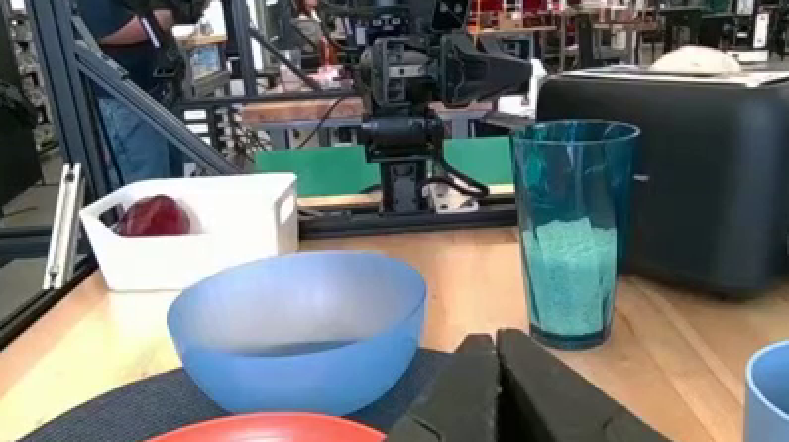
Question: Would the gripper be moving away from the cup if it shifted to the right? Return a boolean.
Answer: False

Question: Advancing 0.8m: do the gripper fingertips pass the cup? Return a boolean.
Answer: True

